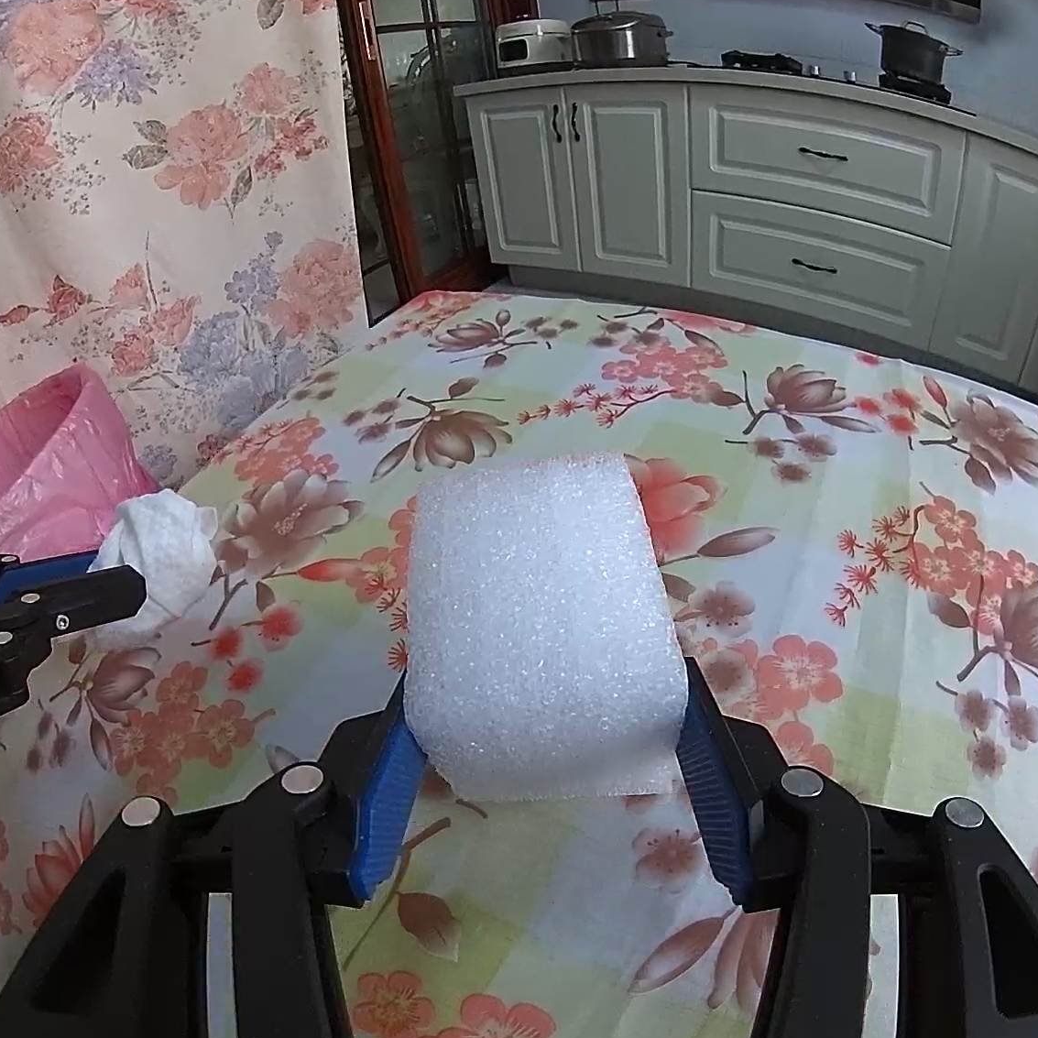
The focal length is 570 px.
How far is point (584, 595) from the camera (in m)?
0.10
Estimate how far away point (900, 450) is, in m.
0.24
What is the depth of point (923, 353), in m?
1.27
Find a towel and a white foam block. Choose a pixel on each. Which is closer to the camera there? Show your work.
Towel: pixel (164, 562), depth ≈ 17.0 cm
White foam block: pixel (538, 607), depth ≈ 10.5 cm
Comparison: 10.5 < 17.0
Closer to the camera: white foam block
